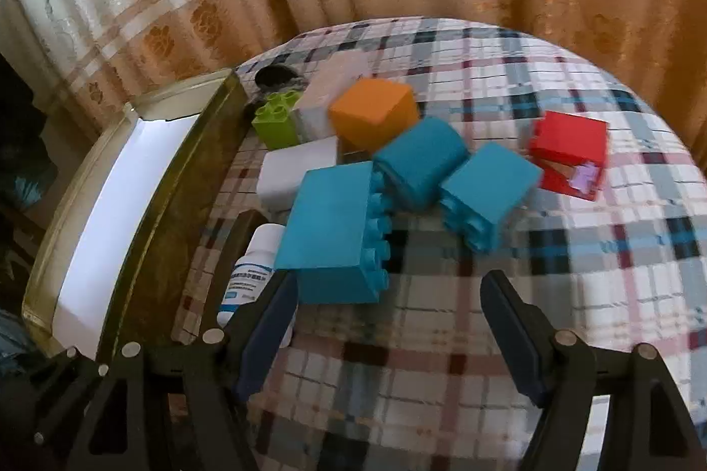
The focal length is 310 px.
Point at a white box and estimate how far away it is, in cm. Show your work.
Position in the image: (296, 168)
Edge pixels: (259, 198), (321, 139)
Size in the image = sqrt((321 - 259)^2 + (198 - 139)^2) = 86 px
Physical size ≈ 5.3 cm
Distance from the camera = focal length * physical size / size in the image = 310 * 5.3 / 86 = 19.1 cm
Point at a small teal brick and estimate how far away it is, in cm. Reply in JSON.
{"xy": [487, 193], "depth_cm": 12.8}
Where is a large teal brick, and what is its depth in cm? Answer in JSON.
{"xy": [334, 233], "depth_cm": 12.5}
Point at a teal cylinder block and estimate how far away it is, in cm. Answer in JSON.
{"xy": [419, 158], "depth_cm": 14.6}
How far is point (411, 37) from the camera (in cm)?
27.7
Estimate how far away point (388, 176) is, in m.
0.154
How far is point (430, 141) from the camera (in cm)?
15.1
